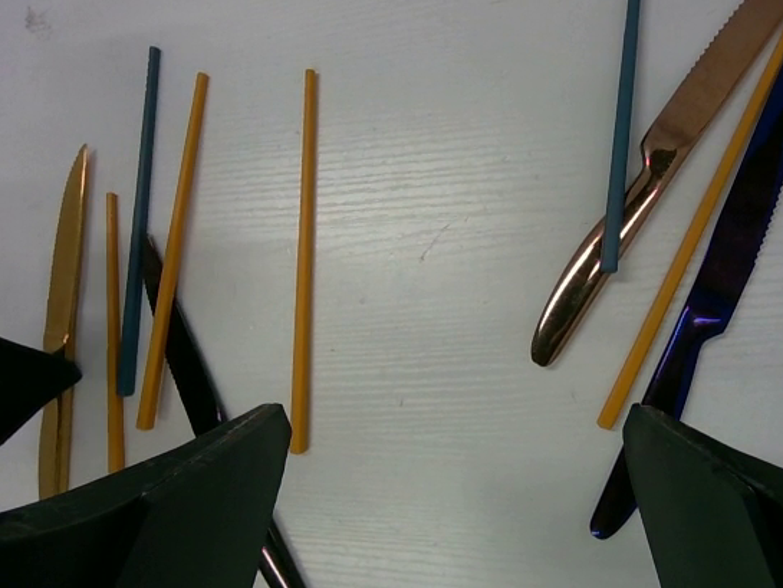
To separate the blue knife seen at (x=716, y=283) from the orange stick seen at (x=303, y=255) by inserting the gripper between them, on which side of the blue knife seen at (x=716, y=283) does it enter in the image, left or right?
left
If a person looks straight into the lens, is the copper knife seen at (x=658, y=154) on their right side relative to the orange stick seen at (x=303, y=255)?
no
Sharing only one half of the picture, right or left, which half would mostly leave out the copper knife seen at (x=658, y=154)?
left
